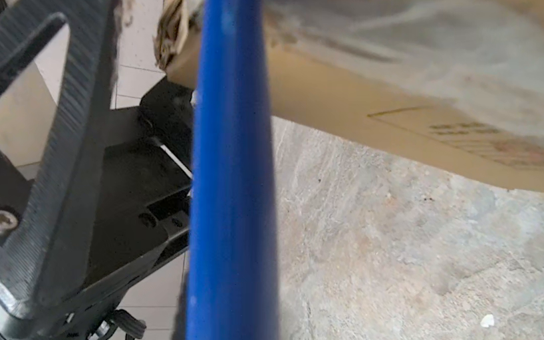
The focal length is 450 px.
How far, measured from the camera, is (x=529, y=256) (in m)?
0.256

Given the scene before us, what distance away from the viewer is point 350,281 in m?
0.386

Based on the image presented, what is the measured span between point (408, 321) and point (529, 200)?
11.3cm

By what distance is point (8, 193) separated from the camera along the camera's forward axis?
0.385 feet

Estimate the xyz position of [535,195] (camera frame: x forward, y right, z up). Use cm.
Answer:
(26.0, 13.9, -1.6)

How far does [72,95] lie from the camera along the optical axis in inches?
4.17

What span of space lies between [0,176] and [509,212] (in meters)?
0.260

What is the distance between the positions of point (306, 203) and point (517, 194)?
0.732ft

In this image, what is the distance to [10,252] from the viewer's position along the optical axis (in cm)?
10.8

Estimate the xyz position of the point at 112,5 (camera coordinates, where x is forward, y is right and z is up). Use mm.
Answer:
(103, -36, 33)

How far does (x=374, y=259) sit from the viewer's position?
14.28 inches

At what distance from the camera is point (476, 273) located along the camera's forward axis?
0.283 m

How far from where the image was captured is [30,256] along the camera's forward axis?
0.353ft

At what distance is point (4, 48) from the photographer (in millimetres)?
109

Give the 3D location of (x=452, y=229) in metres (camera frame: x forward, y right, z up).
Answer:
(0.302, 0.114, -0.040)
